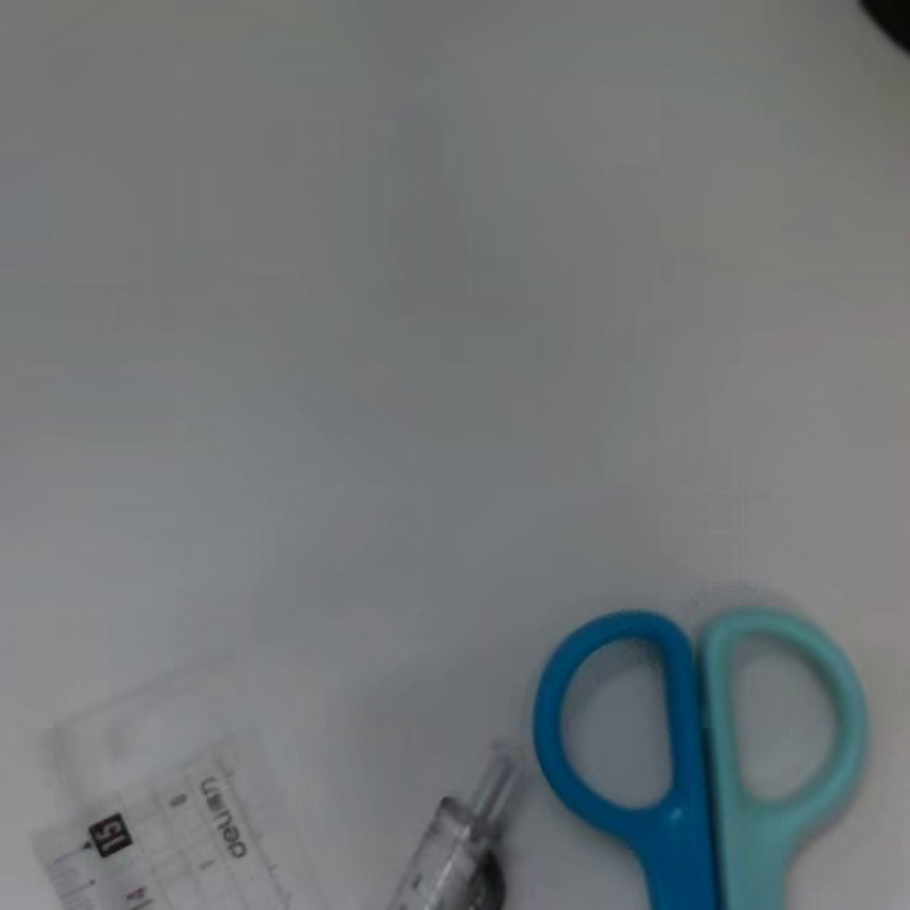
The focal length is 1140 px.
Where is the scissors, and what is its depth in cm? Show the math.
Position in the image: (706, 810)
Endpoints: (539, 759), (863, 759)
Size in pixels = 863 - 539 = 324 px
Physical size: about 5.2 cm
Depth = focal length * physical size / size in pixels = 1140 * 5.2 / 324 = 18.3 cm
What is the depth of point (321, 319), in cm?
20.1
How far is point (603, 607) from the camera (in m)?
0.193
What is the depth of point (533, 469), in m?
0.197
